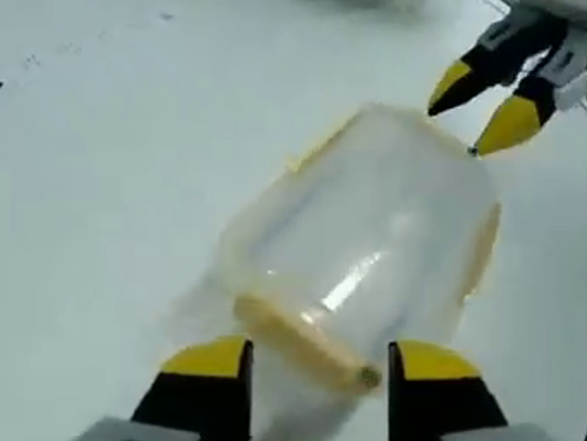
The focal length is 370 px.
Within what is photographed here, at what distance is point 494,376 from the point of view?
0.707 ft

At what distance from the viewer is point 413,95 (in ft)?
1.295

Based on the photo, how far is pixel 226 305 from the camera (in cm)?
20.2

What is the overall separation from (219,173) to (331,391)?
0.162 m

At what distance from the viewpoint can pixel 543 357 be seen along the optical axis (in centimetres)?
23.3

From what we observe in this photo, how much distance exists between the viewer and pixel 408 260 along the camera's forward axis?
0.255 m

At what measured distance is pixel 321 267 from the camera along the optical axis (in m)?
0.231

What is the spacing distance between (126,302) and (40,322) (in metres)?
0.055

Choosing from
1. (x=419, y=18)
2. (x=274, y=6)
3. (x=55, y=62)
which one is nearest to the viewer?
(x=55, y=62)

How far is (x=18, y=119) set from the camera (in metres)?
0.222

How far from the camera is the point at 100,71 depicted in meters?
0.276

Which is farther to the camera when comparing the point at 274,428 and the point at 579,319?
the point at 579,319

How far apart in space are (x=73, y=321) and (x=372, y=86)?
360mm

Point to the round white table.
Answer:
(0, 178)

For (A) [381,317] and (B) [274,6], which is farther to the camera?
(B) [274,6]

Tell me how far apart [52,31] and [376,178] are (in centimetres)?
36.9

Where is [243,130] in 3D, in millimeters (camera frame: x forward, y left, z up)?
(283, 41, 71)

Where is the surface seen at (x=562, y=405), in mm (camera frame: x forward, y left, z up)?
(209, -212, -163)
